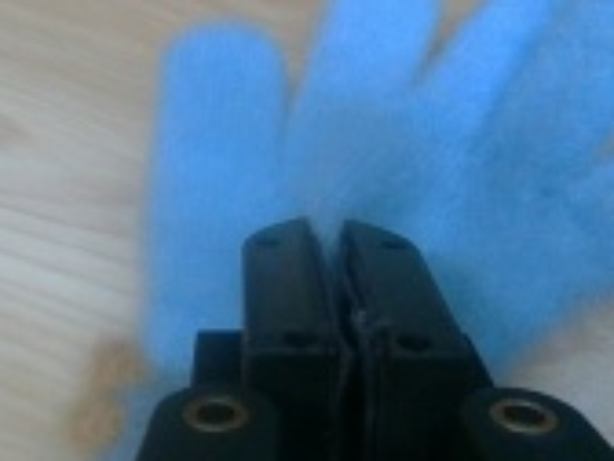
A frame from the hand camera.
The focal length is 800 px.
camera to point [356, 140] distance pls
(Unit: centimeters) 16.2 cm
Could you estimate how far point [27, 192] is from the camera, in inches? 6.1 in
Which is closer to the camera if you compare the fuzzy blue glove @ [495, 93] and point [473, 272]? Point [473, 272]
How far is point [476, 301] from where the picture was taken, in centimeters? 13.8 cm
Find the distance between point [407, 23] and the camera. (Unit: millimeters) 177 mm
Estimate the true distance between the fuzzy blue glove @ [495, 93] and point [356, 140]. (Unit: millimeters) 31 mm
